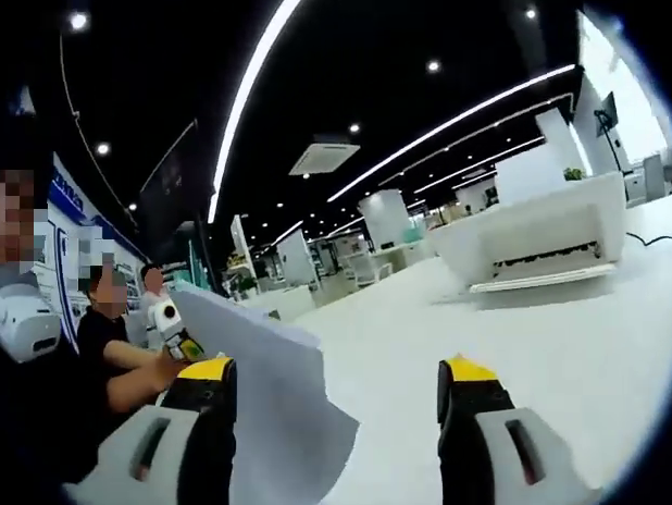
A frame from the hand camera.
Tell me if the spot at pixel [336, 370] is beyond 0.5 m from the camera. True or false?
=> false
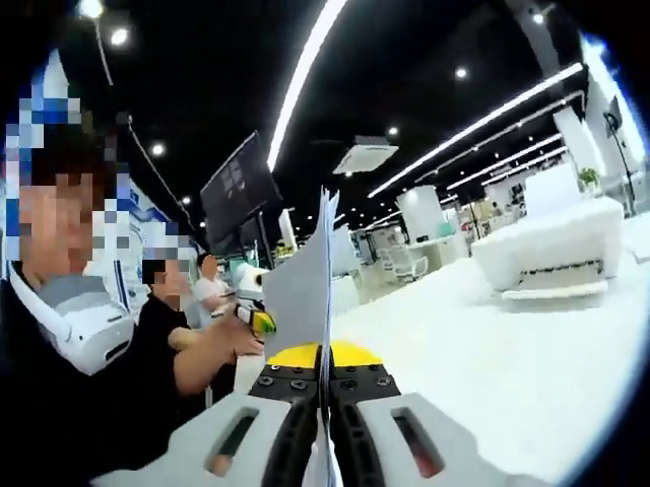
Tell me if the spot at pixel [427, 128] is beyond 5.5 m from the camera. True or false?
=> false
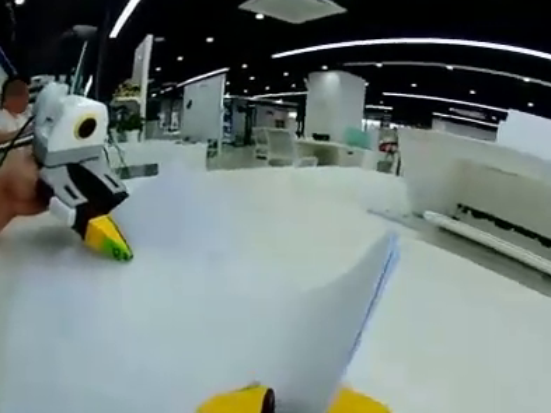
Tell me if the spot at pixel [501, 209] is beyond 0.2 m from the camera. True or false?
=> true
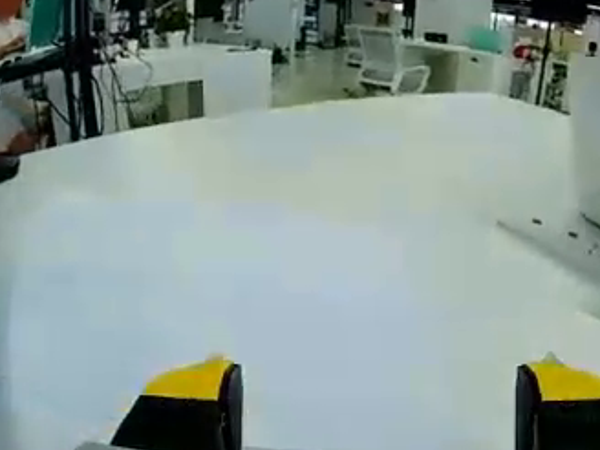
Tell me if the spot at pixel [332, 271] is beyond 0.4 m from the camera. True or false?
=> false
